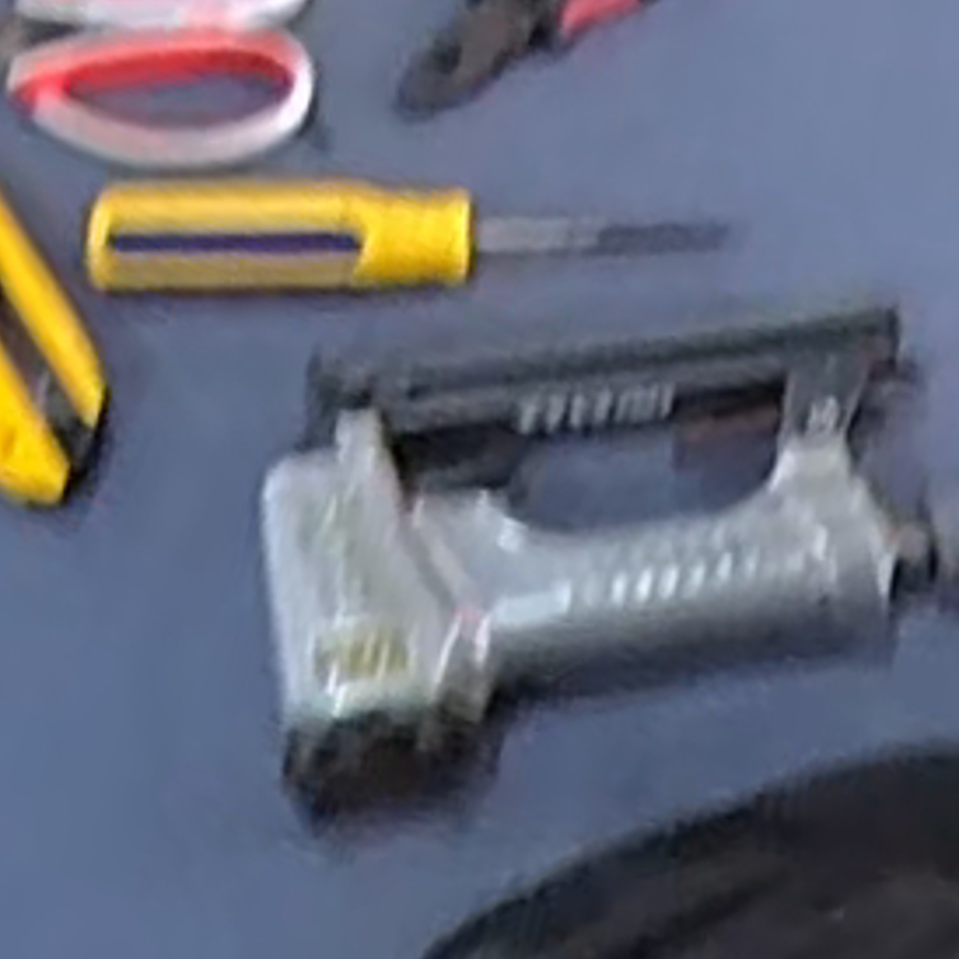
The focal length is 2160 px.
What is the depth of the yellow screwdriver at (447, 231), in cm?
65.7
